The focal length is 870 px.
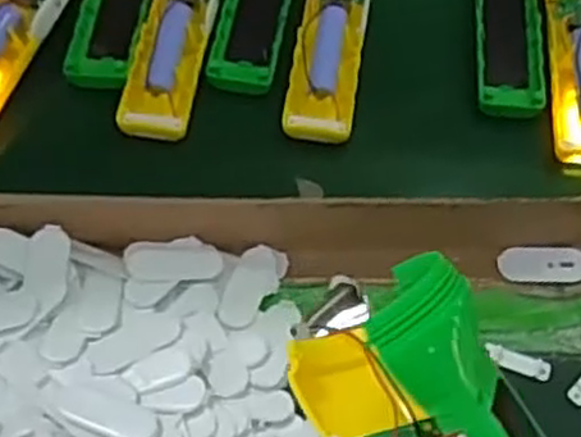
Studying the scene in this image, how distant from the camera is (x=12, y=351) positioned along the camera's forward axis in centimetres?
42.1

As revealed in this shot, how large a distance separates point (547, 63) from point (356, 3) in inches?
5.22

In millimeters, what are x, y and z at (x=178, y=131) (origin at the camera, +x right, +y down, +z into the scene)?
(-68, -53, 536)

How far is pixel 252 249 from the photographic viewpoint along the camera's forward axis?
1.571 feet

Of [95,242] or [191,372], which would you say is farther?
[95,242]

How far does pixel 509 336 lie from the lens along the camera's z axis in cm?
46.9

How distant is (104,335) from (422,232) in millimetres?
175

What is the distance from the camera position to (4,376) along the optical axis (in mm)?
413

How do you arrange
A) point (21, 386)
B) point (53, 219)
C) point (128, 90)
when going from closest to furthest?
point (21, 386), point (53, 219), point (128, 90)

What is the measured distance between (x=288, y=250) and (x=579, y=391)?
0.569 ft

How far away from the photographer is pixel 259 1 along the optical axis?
0.62 m

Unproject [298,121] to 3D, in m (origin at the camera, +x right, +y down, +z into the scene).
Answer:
(0.005, -0.060, 0.537)

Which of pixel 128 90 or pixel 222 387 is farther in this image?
pixel 128 90

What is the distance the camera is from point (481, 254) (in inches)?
18.96

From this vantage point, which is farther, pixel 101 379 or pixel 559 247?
pixel 559 247

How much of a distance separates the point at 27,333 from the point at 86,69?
7.71 inches

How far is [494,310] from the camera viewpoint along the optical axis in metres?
0.48

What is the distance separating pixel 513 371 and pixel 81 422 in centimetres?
22.2

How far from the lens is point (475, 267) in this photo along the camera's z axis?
48.3 centimetres

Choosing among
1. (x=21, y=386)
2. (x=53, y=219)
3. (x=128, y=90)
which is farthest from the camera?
(x=128, y=90)

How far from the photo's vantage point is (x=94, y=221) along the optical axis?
46.7 centimetres

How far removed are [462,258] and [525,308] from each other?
4.4 centimetres

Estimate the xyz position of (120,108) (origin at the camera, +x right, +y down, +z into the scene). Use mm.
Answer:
(-104, -67, 538)
